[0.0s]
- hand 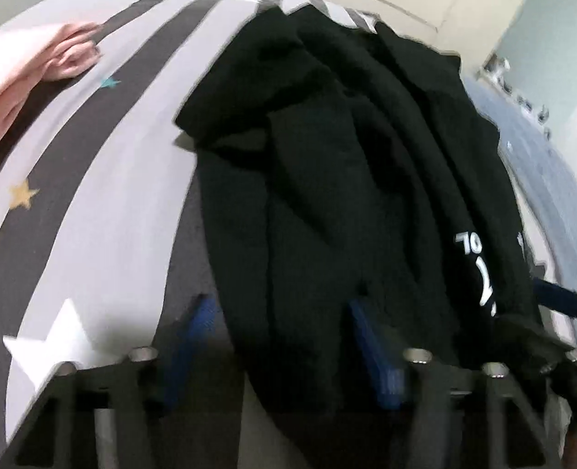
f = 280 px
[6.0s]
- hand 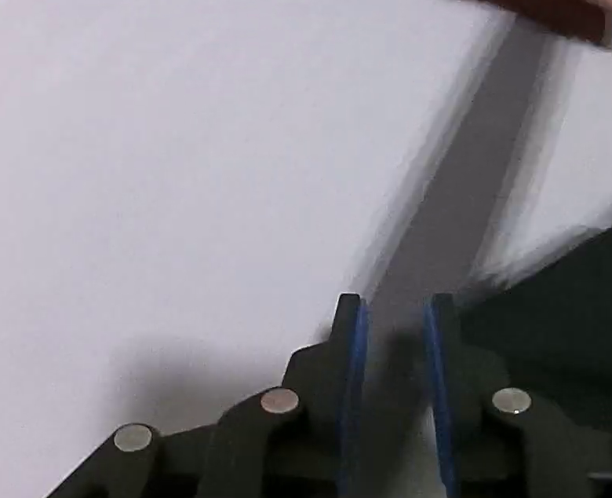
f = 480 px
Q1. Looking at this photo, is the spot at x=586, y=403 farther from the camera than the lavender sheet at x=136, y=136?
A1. No.

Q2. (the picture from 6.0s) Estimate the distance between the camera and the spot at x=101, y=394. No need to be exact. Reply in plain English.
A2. Estimated at 14cm.

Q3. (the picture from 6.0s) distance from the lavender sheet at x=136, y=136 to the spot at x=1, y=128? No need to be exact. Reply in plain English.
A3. 7cm

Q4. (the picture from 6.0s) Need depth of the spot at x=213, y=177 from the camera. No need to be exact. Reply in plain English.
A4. The spot at x=213, y=177 sits about 16cm away.

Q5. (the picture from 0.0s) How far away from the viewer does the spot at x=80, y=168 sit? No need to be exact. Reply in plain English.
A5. 12cm from the camera.

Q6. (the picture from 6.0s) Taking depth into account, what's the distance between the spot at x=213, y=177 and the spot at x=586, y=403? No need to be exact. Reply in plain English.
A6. Close to 15cm.

